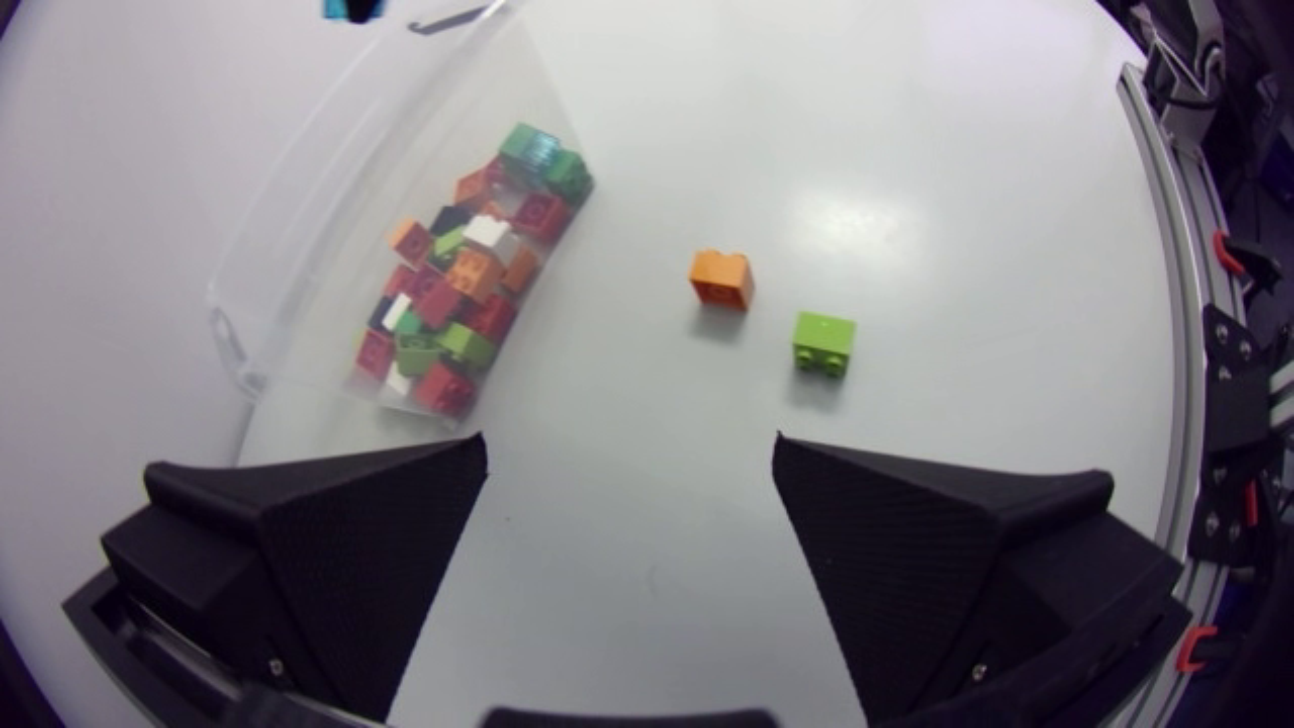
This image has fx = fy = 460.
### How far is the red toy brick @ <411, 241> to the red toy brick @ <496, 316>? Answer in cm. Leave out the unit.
9.8

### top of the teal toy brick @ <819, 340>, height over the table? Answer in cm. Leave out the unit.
3.2

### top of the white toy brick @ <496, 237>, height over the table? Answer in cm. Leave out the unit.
8.4

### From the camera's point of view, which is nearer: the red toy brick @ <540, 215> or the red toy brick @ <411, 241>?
red toy brick @ <411, 241>

